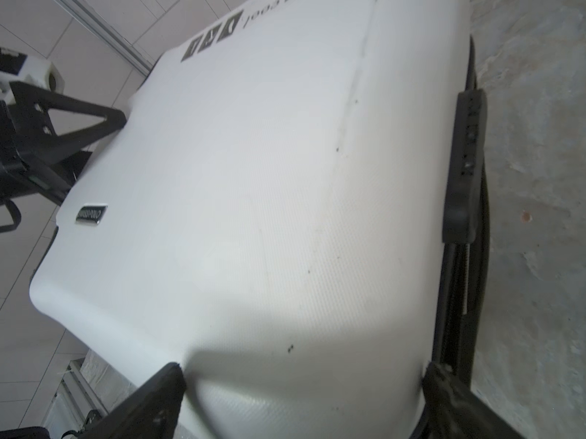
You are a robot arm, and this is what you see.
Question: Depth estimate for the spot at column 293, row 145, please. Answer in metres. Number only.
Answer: 0.111

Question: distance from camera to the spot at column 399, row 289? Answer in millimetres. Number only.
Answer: 80

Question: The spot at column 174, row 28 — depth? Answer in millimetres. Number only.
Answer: 604

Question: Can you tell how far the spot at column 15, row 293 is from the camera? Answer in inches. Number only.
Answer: 21.3

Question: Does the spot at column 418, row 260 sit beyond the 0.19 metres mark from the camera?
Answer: no

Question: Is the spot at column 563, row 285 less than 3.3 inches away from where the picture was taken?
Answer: no

